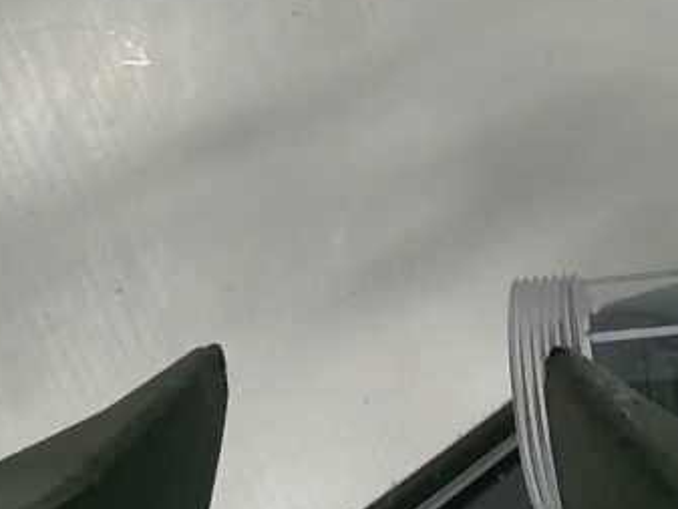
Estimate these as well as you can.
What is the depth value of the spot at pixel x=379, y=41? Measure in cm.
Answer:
about 33.8 cm
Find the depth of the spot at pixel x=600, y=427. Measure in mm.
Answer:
about 110 mm
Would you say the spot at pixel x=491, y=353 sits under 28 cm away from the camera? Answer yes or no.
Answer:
no
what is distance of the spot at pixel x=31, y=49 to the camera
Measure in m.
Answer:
about 0.264 m
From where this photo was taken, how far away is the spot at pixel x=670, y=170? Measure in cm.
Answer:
about 47.2 cm
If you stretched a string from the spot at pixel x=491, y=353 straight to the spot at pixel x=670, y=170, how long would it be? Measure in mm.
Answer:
about 172 mm
